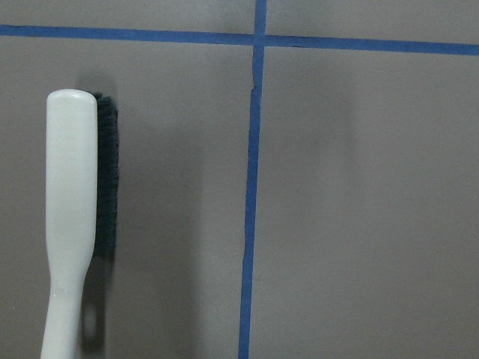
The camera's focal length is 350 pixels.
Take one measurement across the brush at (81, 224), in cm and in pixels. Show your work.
True size: about 6.2 cm
Endpoints: (46, 223), (115, 225)
Apparent size = sqrt((115 - 46)^2 + (225 - 223)^2) = 69 px
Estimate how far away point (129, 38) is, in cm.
31.6
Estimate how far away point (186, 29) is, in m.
0.315
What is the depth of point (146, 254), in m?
0.332
